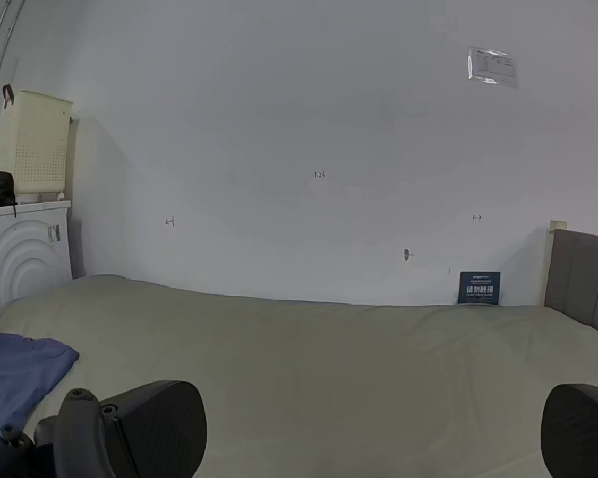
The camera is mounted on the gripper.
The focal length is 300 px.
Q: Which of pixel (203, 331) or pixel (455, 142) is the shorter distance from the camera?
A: pixel (203, 331)
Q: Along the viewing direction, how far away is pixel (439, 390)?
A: 50.0cm
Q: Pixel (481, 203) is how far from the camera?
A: 99.1cm
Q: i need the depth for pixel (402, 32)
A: 96.5cm
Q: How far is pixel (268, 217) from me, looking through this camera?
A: 115.5cm
